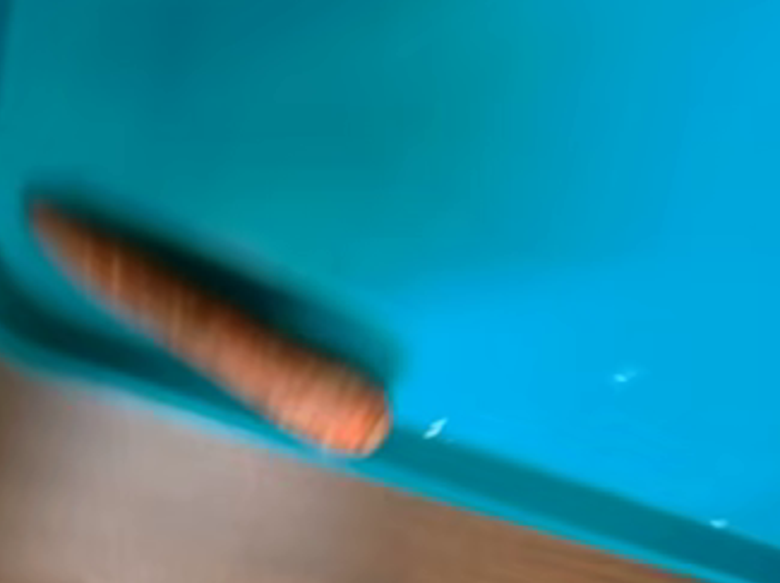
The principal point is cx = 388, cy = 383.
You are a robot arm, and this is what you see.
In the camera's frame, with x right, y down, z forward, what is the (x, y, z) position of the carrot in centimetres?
(-2.4, 0.3, 23.0)
